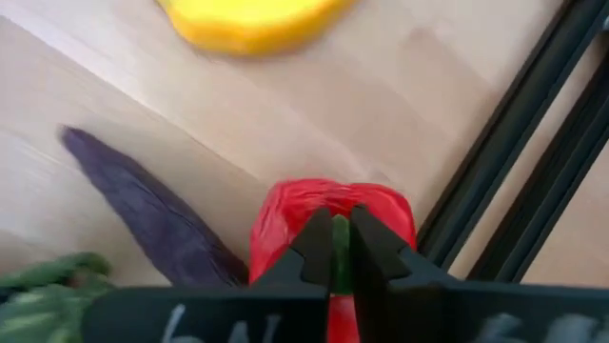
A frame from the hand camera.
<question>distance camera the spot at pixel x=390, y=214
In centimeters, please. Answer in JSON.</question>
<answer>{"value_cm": 12.6}</answer>
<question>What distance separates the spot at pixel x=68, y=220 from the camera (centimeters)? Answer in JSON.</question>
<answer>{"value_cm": 16.5}</answer>
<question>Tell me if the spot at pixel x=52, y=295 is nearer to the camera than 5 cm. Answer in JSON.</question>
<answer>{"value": false}</answer>
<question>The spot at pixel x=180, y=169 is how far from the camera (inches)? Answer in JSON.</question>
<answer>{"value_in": 7.0}</answer>
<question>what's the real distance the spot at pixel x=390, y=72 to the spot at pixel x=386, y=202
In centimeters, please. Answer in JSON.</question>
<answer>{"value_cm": 10.9}</answer>
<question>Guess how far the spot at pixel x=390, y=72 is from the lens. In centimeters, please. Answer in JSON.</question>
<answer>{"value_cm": 20.1}</answer>
